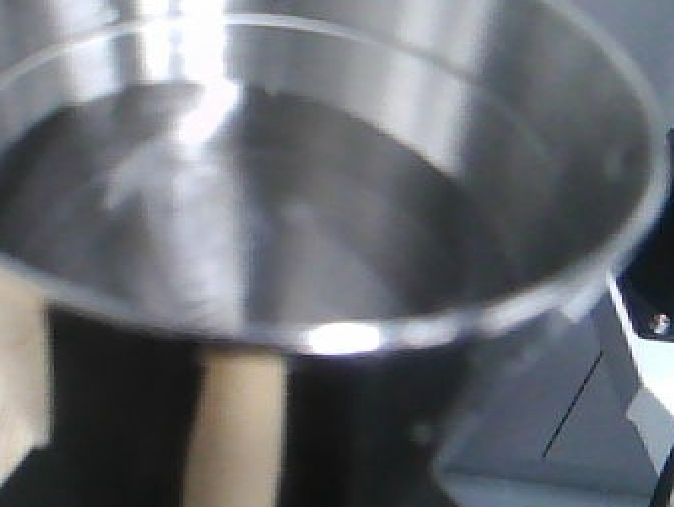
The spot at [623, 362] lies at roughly 0.505 meters from the camera.
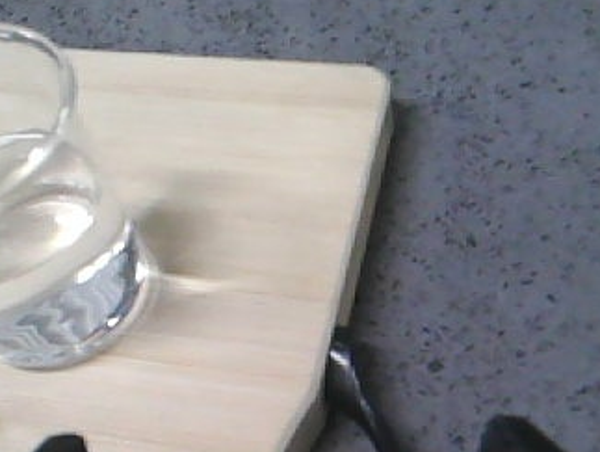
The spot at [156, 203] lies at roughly 0.225 meters from the camera.
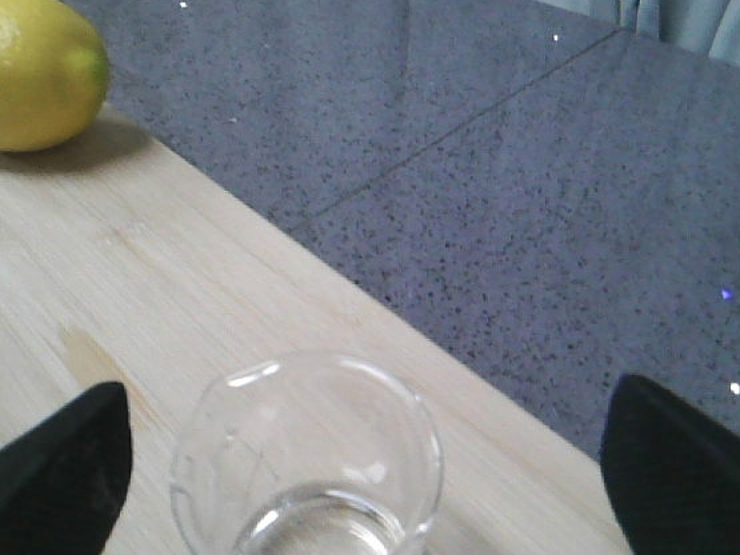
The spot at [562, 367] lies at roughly 0.234 meters from the camera.
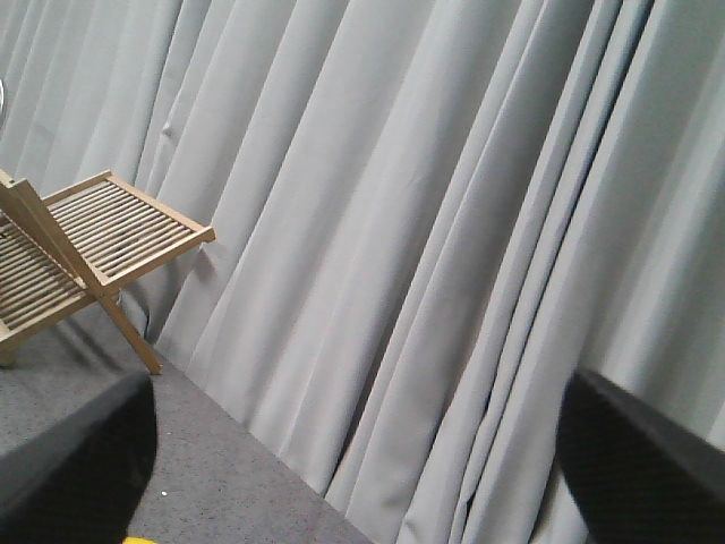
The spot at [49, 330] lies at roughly 1.011 meters from the camera.
